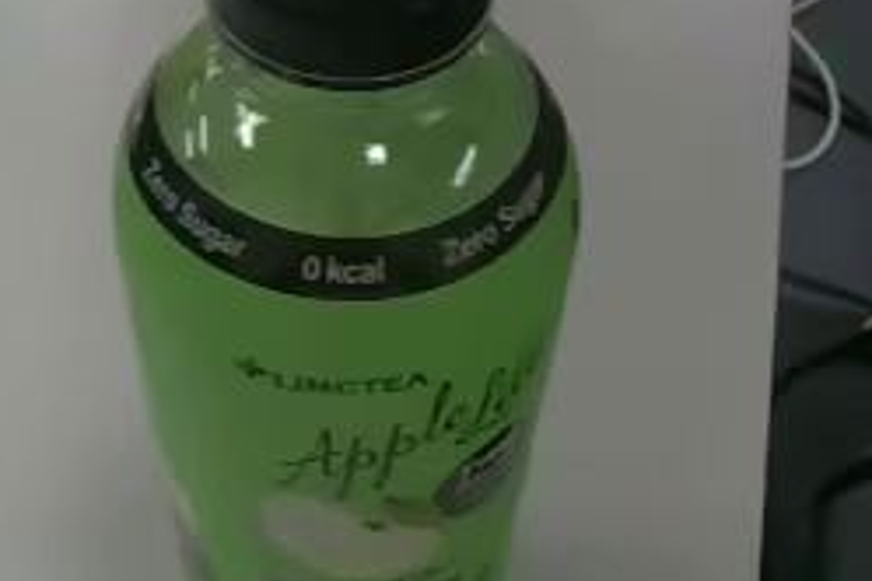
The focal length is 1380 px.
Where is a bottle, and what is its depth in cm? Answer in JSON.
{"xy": [348, 246], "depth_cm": 16.0}
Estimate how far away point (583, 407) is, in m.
0.36
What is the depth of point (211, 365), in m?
0.17
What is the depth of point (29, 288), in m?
0.37
